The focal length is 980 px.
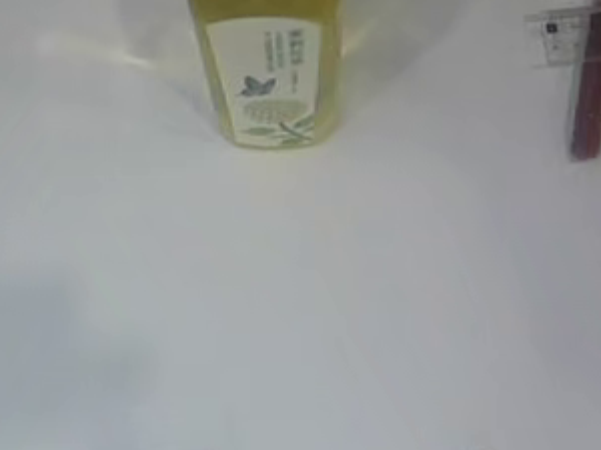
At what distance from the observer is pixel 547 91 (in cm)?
49.9

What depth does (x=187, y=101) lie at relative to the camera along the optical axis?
19.72 inches

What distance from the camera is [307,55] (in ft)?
1.310

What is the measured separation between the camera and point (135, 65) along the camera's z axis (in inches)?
20.00

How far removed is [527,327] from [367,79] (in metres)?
0.149

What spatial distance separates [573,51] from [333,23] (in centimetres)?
17.3

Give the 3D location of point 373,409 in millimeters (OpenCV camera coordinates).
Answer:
(34, 85, 449)

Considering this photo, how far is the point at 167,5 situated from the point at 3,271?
16.1 cm

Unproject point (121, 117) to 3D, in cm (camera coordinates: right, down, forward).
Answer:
(-9.0, -5.4, 49.9)

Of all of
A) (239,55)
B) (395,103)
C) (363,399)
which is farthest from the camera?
(395,103)

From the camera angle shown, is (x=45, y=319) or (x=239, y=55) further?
(x=45, y=319)

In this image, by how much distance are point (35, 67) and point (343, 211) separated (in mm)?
174

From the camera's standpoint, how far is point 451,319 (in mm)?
462

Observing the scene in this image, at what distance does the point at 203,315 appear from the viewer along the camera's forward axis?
1.525 ft

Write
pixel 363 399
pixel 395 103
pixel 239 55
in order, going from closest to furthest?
pixel 239 55, pixel 363 399, pixel 395 103

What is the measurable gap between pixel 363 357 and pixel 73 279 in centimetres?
14.3

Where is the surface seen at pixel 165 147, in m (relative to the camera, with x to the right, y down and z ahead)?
(-0.067, -0.039, 0.493)

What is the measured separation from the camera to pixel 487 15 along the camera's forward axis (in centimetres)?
51.4

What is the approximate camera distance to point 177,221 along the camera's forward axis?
0.480 m

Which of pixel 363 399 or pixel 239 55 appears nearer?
pixel 239 55

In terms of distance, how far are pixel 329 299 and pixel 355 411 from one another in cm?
5.5

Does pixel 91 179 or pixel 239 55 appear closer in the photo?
pixel 239 55

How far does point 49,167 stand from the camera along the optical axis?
1.610ft
